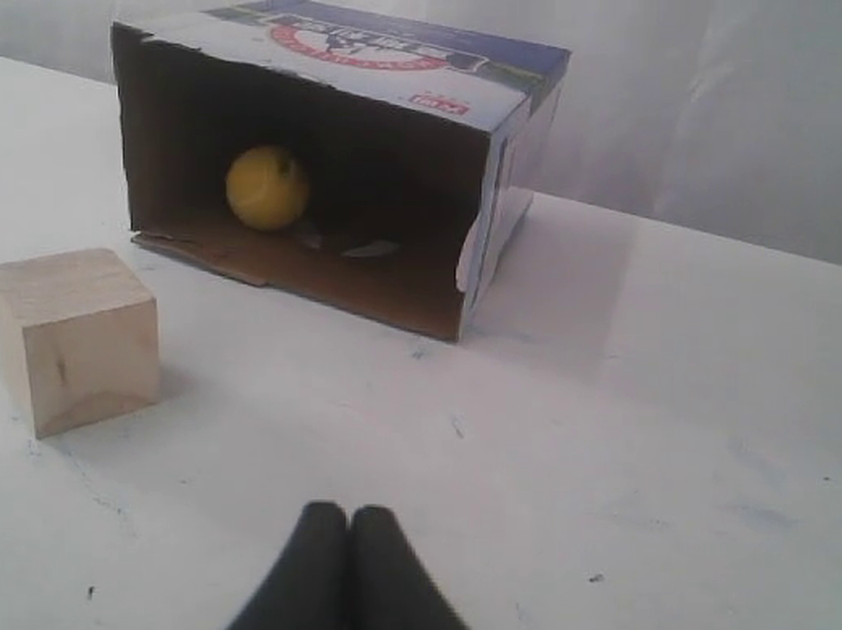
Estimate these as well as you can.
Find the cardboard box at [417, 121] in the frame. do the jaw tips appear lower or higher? Lower
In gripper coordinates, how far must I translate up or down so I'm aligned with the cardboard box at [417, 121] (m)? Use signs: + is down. -0.038
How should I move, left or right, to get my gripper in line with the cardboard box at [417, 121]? right
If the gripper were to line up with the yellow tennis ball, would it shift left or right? left
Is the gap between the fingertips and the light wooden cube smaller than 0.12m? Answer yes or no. No
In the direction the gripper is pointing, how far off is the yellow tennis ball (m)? 0.439
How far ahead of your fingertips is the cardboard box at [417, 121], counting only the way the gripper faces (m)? 0.353
